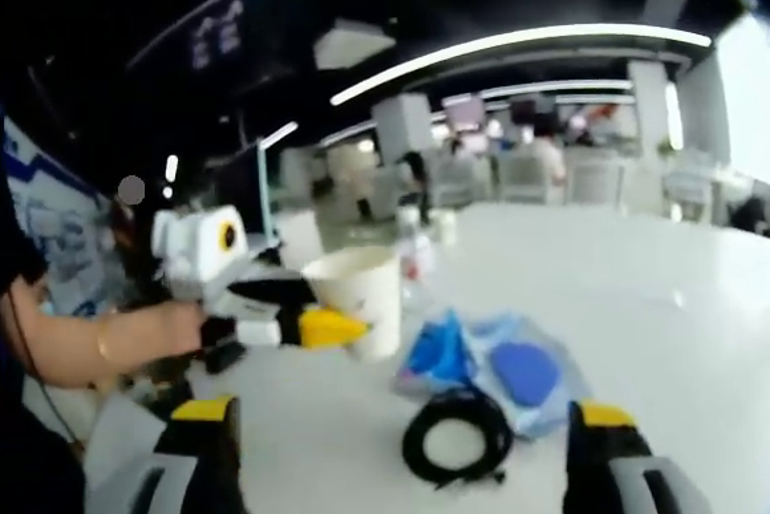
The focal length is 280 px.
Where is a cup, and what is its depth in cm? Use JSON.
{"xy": [355, 282], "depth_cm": 19.7}
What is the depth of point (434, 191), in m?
2.903
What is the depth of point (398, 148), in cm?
526.8
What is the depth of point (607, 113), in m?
3.544
